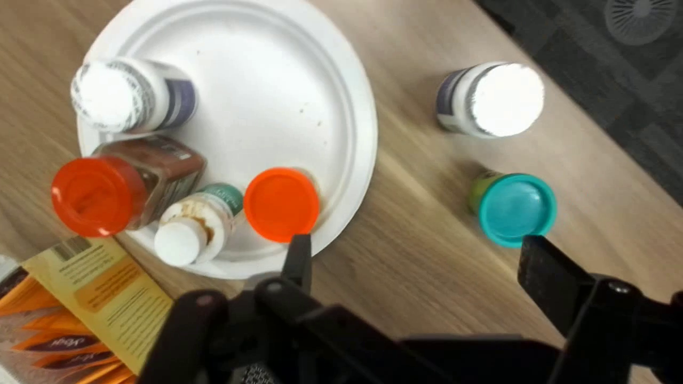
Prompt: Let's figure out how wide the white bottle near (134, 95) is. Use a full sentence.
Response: To grasp the white bottle near (134, 95), the gripper must open about 43 mm.

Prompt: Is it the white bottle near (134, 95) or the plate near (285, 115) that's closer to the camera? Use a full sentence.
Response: Of the two, the white bottle near (134, 95) and the plate near (285, 115), the one nearest the camera is the white bottle.

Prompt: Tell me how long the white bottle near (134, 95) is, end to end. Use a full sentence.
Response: The real-world length of the white bottle near (134, 95) comes to approximately 84 mm.

